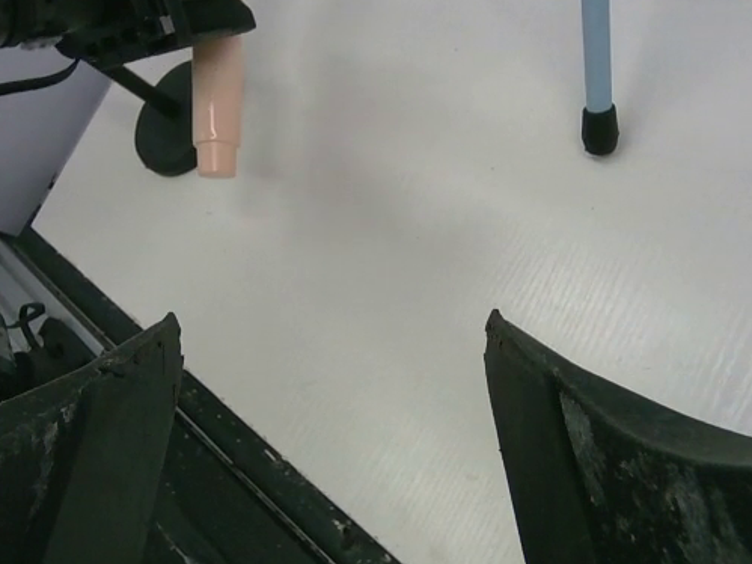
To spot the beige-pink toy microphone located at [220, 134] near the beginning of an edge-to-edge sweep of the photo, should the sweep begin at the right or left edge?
left
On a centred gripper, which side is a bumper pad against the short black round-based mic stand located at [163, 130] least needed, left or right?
right
